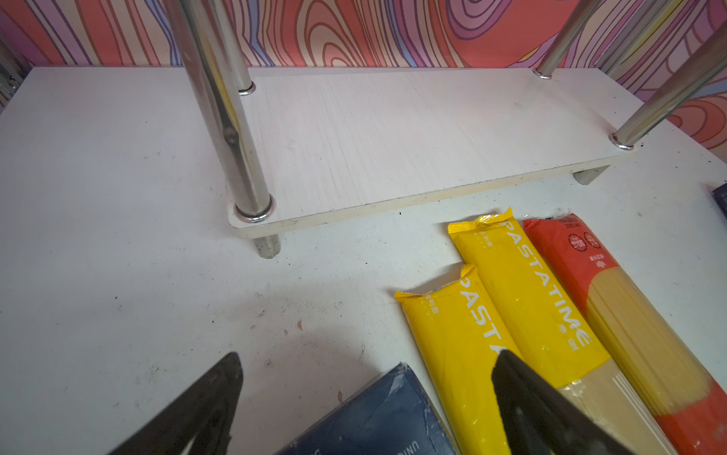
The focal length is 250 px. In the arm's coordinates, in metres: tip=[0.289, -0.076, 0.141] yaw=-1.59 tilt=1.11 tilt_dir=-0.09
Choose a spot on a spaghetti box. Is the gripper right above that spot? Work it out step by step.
Spaghetti box: at (387, 421)
Where the gripper would land: (339, 400)
Offset right in the image: about 0.021 m
Offset up in the image: about -0.013 m
Image right, in the arm's axes = (cos(yaw), sin(yaw)) = (cos(-1.59), sin(-1.59)) = (-0.019, -1.000)
Image up, in the arm's axes = (-sin(yaw), cos(yaw)) = (1.000, -0.019)
Move = offset right * image right + offset up * image up = 0.021 * (-0.019, -1.000) + (-0.013) * (1.000, -0.019) = (-0.013, -0.021) m
New position = tip + move = (0.289, -0.076) + (-0.013, -0.021) = (0.276, -0.097) m
Length of the move = sqrt((-0.013)^2 + (-0.021)^2) = 0.025 m
Lined up (within 0.02 m)? 0.025 >= 0.02, so no
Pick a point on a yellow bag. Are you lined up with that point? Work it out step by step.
Yellow bag: at (455, 323)
Where the gripper would land: (339, 400)
Offset right in the image: about 0.095 m
Offset up in the image: about 0.051 m
Image right, in the arm's axes = (cos(yaw), sin(yaw)) = (cos(-1.59), sin(-1.59)) = (-0.019, -1.000)
Image up, in the arm's axes = (-sin(yaw), cos(yaw)) = (1.000, -0.019)
Move = offset right * image right + offset up * image up = 0.095 * (-0.019, -1.000) + 0.051 * (1.000, -0.019) = (0.049, -0.096) m
New position = tip + move = (0.289, -0.076) + (0.049, -0.096) = (0.338, -0.172) m
Length of the move = sqrt(0.049^2 + (-0.096)^2) = 0.108 m
Lined up (within 0.02 m)? 0.108 >= 0.02, so no
